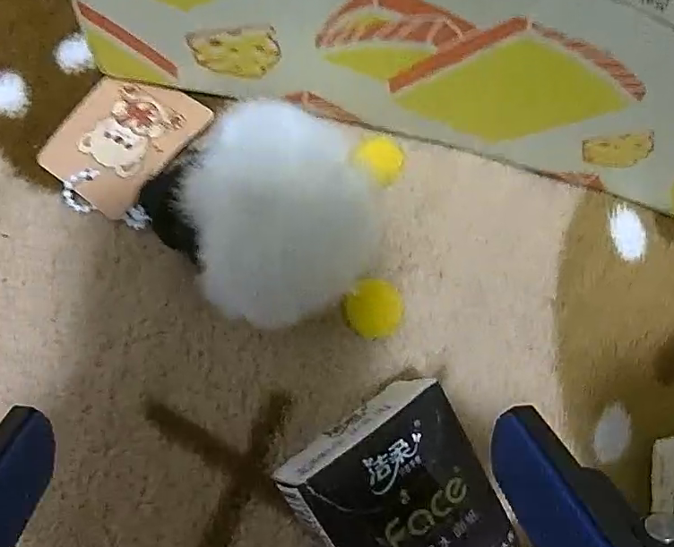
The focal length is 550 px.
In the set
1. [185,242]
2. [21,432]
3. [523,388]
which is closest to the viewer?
[21,432]

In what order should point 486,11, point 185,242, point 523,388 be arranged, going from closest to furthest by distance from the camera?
point 486,11 < point 185,242 < point 523,388

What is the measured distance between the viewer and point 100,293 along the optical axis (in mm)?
154

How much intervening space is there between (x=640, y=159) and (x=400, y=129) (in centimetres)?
8.6

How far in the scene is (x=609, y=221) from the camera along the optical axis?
0.196 m

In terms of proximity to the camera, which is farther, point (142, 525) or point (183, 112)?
point (183, 112)

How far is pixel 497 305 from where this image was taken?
0.177m

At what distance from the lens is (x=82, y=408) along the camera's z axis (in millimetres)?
143

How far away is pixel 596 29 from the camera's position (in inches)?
4.56

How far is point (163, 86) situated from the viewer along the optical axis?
17.3 centimetres

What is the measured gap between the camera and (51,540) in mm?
130

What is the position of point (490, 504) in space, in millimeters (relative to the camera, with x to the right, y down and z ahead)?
(43, 63, 139)

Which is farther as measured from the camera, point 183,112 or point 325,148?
point 183,112

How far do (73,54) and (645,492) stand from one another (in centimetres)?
26.0

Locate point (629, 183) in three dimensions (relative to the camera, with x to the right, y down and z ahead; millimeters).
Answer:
(110, -32, 185)

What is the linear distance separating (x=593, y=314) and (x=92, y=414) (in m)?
0.169

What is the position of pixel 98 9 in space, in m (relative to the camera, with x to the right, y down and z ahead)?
(-0.066, -0.075, 0.133)

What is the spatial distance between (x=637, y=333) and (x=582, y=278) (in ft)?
0.106

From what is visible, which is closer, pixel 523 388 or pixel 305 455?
pixel 305 455

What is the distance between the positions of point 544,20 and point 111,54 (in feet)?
0.419

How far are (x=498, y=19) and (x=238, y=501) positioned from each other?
0.145 meters

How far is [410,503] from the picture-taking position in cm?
13.0

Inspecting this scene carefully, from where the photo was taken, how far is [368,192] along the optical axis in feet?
0.499
